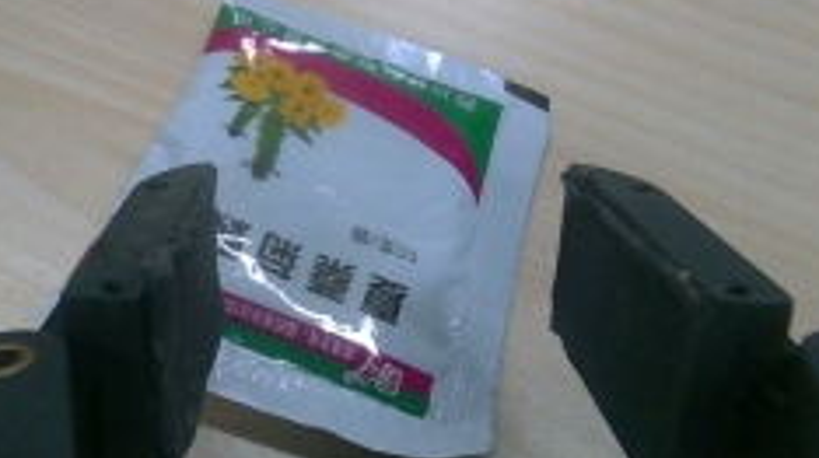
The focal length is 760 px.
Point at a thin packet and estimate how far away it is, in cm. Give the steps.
Position in the image: (369, 141)
Edges: (142, 163), (511, 286)
Apparent size = sqrt((511 - 142)^2 + (286 - 163)^2) = 389 px
True size ≈ 6.7 cm
Distance = focal length * true size / apparent size = 760 * 6.7 / 389 = 13.1 cm
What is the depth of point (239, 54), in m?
0.140
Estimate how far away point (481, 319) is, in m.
0.128
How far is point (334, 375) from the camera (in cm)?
11.6
